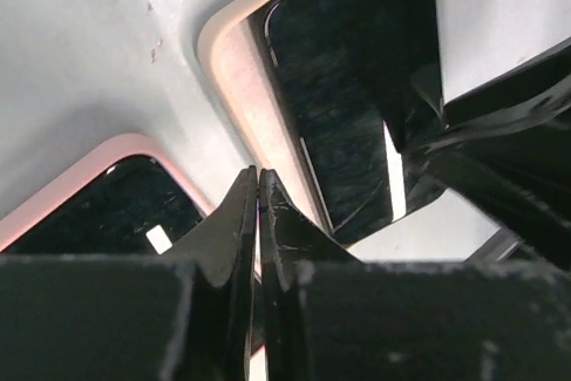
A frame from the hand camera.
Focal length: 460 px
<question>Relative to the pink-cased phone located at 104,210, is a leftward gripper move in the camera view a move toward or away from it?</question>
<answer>toward</answer>
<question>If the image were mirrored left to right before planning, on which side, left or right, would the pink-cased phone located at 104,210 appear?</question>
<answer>right</answer>
